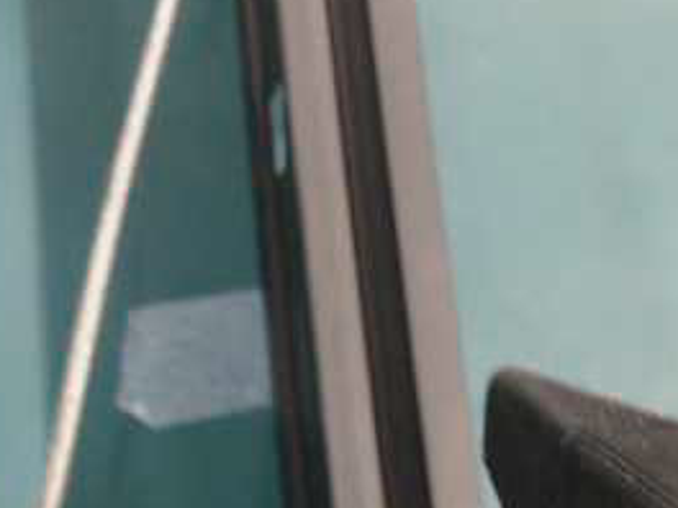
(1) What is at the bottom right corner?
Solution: It is a dark, blunt-ended object, probably part of the gripper.
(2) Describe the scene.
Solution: A blurry close-up shows long pale and dark strips running from top to bottom, with teal-toned surfaces on both sides. To the left are a thin cream-coloured line and a pale greyish patch. A dark, blunt-ended object pokes in at the lower right corner.
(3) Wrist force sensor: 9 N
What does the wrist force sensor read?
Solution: 9 N
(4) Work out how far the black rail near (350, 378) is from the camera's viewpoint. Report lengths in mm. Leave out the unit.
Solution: 198
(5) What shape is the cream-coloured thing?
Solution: It is long and thin, with a slight curve.
